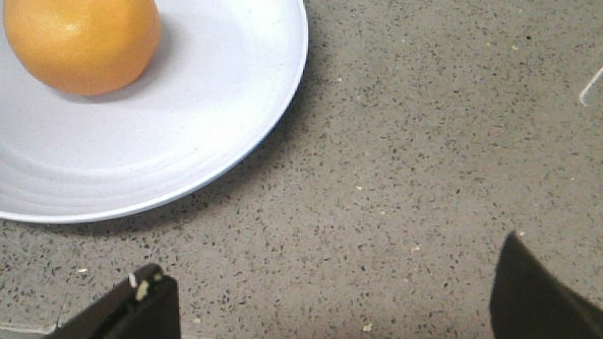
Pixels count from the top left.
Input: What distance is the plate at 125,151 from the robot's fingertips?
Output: 19.2 centimetres
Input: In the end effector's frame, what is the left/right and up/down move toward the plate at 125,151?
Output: left 11.0 centimetres; down 2.0 centimetres
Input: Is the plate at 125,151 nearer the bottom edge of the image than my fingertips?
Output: no
